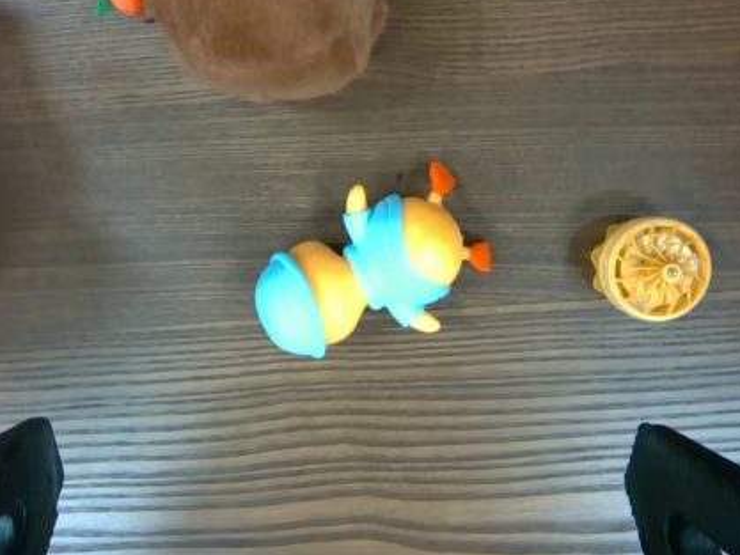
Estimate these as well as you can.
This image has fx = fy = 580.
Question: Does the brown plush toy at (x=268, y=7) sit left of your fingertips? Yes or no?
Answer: Yes.

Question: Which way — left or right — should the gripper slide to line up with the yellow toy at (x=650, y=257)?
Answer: right

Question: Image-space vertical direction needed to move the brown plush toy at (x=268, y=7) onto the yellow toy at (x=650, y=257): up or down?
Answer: down

